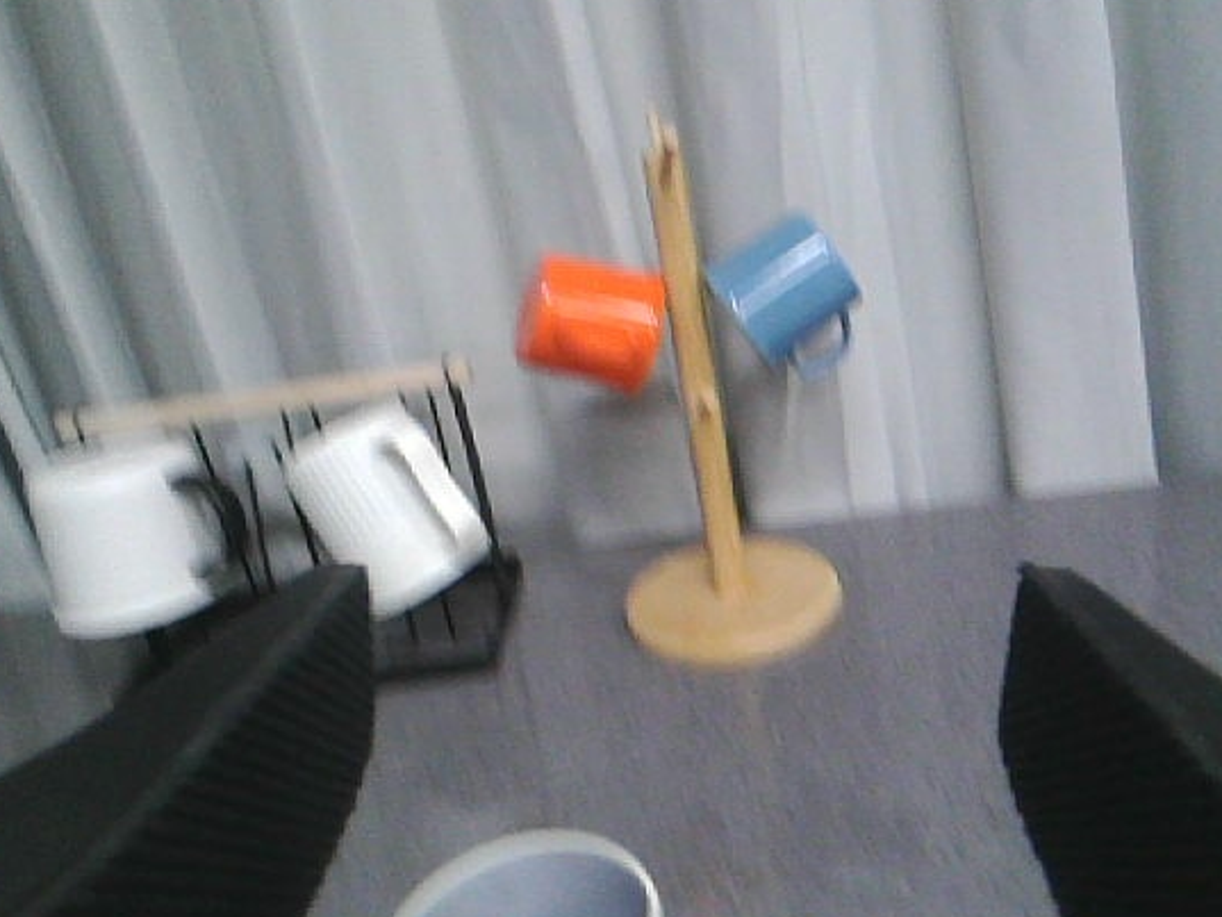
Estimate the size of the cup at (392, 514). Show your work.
Real span ≈ 11.6 cm
Edge pixels: (330, 421), (441, 588)
Span in the image = √((441 − 330)² + (588 − 421)²) = 201 px
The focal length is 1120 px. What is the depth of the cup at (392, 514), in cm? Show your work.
Depth = focal length × real span ÷ span in the image = 1120 × 11.6 ÷ 201 = 64.6 cm
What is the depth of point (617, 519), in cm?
82.4
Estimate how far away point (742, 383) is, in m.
0.759
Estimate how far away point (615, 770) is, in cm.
56.7
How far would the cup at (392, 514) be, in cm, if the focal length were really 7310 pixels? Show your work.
Depth = focal length × real span ÷ span in the image = 7310 × 11.6 ÷ 201 = 421.9 cm
